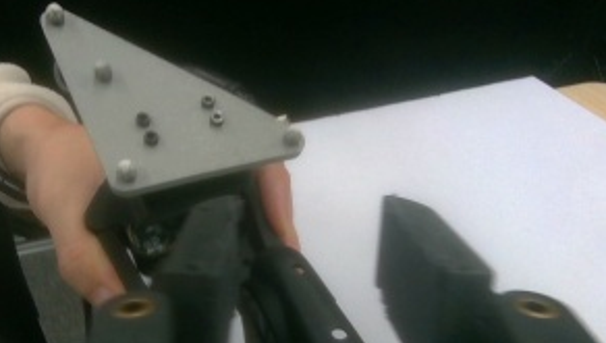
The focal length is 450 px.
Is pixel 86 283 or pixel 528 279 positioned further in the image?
pixel 528 279

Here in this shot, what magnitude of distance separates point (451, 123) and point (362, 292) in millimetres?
256

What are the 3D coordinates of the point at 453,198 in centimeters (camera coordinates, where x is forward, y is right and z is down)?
(40.8, 13.2, 2.5)

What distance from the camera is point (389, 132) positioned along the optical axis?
506mm

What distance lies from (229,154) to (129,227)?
0.058 meters

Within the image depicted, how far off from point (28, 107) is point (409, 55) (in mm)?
1120

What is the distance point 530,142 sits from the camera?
0.468 meters

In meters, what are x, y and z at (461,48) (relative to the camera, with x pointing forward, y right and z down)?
(1.300, 0.433, -0.334)

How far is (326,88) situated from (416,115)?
0.640m

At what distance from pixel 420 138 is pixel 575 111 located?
0.560 feet

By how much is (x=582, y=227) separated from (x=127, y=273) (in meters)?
0.350

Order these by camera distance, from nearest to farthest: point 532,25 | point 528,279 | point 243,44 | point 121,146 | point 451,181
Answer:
point 121,146, point 528,279, point 451,181, point 243,44, point 532,25

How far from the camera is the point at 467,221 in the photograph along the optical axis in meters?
0.382

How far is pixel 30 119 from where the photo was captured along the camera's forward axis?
0.212m

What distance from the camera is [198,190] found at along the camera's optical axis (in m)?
0.161

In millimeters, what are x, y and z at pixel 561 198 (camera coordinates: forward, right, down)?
(398, 218, 24)

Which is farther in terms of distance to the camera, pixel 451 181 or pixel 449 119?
pixel 449 119

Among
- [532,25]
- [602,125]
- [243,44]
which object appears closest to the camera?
[602,125]

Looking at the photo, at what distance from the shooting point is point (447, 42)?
126.3 centimetres

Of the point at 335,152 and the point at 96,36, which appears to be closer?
the point at 96,36

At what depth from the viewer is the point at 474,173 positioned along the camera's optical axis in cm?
43.5

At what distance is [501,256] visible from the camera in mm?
349

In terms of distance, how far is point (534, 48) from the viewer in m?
1.435
